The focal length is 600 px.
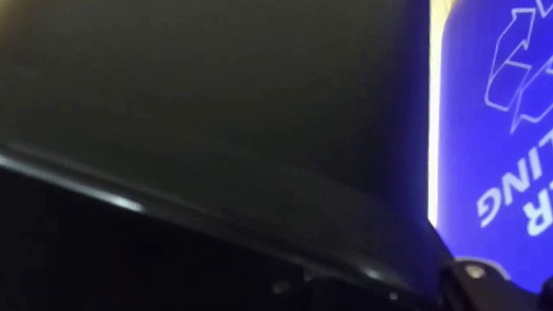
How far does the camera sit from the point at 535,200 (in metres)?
0.23

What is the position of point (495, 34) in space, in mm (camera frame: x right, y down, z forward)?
(120, -66, 329)

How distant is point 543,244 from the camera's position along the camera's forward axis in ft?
0.70

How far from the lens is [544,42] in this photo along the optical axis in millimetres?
273

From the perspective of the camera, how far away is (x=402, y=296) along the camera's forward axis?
0.363 feet

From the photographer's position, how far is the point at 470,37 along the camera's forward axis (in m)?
0.36

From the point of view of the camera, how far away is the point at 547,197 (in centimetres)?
22.3

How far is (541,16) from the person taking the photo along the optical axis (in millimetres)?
285

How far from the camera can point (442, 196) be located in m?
0.31

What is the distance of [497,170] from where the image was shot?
26.7 cm

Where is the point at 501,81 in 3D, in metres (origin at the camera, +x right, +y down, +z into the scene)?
(0.112, -0.037, 0.299)
